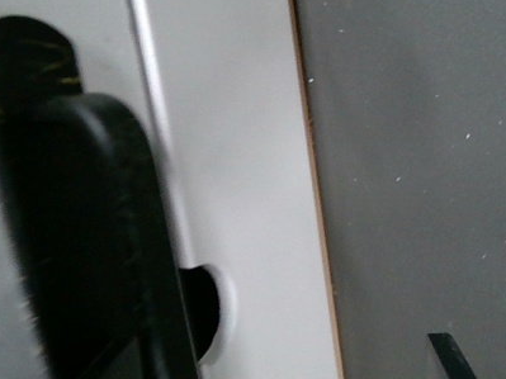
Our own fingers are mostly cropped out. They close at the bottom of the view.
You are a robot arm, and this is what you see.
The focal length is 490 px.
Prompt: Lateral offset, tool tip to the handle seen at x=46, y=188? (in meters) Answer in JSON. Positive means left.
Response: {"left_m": 0.057}

